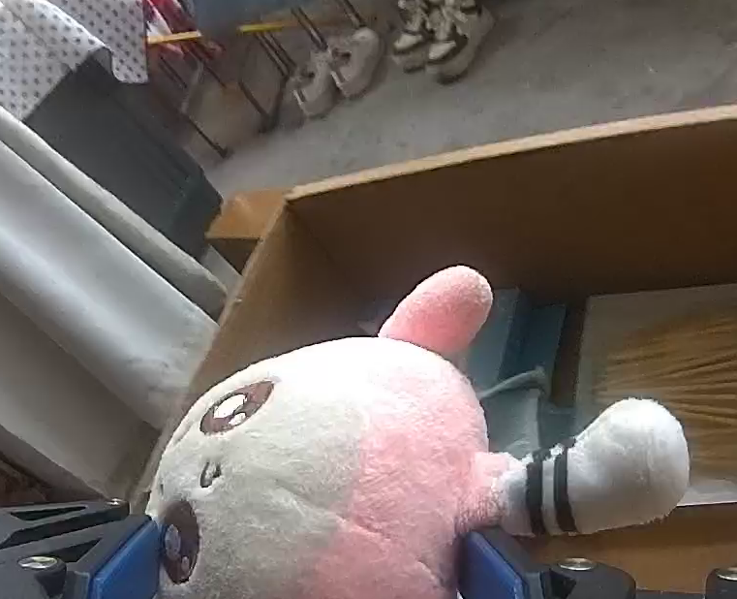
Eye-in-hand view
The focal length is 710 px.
Tell me if the box at x=653, y=161 is nearer to the camera than 10cm.
Answer:
no
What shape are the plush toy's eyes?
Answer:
The plush toy's eyes are oval.
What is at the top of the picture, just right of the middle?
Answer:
It is a pair of shoes standing on the floor.
Find the distance between the box at x=653, y=161 and the spot at x=549, y=268. Answer in centimetres. Tell me briefly.
Answer:
About 9.4cm apart.
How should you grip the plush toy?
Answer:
Gently but firmly, around its soft body.
